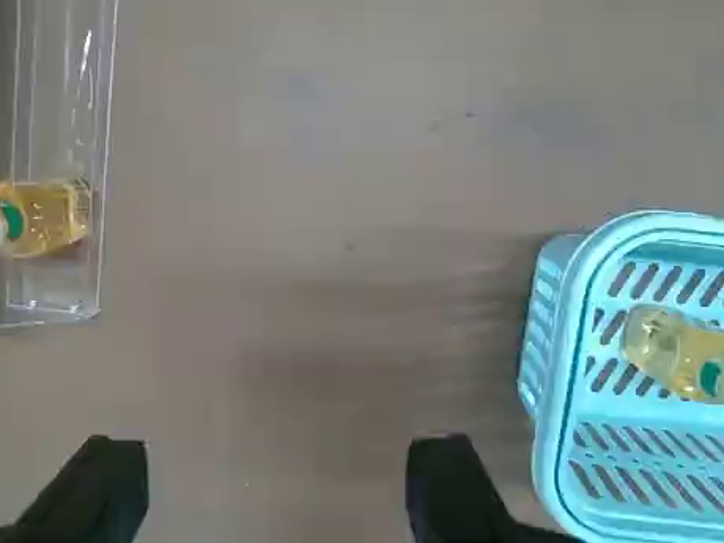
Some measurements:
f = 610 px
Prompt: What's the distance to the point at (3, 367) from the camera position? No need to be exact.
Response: 58 cm.

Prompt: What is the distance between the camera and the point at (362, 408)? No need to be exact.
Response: 60 cm.

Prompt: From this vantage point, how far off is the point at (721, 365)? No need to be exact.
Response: 47 cm.

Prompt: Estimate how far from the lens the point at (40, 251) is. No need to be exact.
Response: 47 cm.

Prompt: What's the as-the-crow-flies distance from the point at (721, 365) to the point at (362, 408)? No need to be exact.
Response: 30 cm.

